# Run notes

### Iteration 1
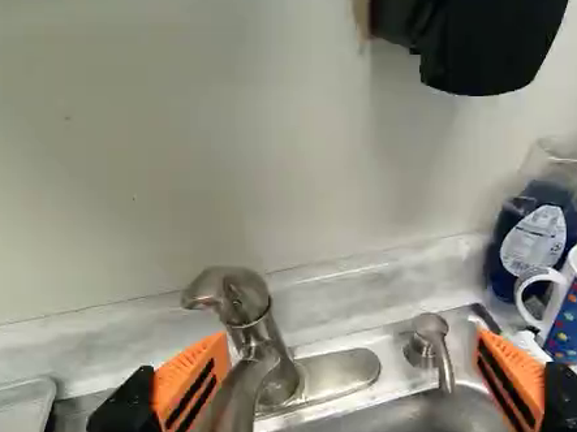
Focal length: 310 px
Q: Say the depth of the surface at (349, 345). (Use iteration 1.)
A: about 394mm

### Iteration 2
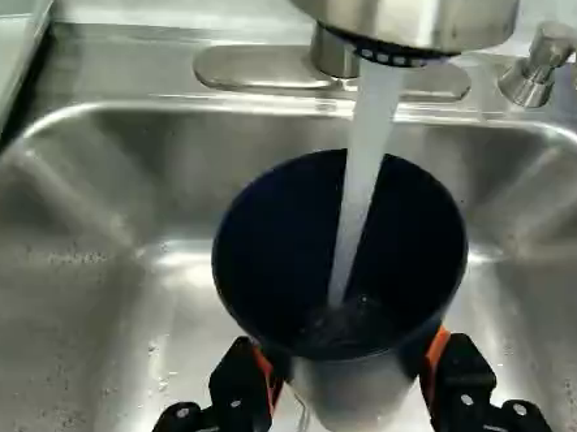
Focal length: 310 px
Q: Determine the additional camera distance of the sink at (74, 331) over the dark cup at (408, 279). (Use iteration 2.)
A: about 181mm

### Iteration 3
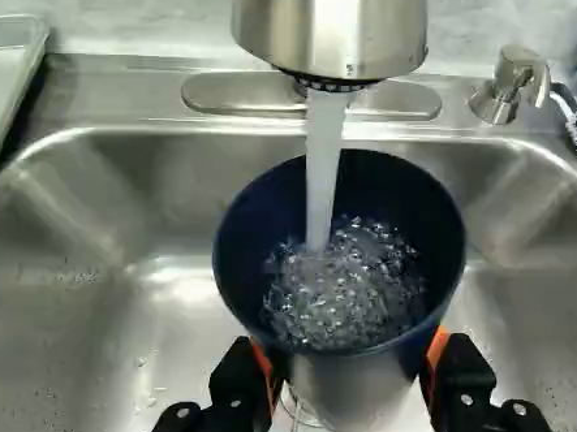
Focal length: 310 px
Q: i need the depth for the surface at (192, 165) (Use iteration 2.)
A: about 348mm
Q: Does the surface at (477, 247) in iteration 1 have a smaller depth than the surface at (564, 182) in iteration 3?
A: no
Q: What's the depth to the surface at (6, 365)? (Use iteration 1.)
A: about 393mm
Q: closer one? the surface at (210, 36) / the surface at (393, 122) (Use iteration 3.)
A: the surface at (393, 122)
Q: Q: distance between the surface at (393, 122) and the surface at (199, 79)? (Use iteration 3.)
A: about 198mm
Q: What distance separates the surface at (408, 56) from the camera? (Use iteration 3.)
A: about 80mm
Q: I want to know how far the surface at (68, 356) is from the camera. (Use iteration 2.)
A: about 313mm
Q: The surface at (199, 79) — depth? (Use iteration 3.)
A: about 354mm
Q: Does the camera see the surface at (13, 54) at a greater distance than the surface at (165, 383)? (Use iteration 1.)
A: yes
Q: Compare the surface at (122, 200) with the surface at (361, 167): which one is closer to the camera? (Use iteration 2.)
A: the surface at (361, 167)
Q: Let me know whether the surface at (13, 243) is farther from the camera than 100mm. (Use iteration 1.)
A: yes
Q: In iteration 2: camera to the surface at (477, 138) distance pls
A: about 300mm
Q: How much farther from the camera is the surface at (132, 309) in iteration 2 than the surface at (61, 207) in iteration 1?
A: 70mm
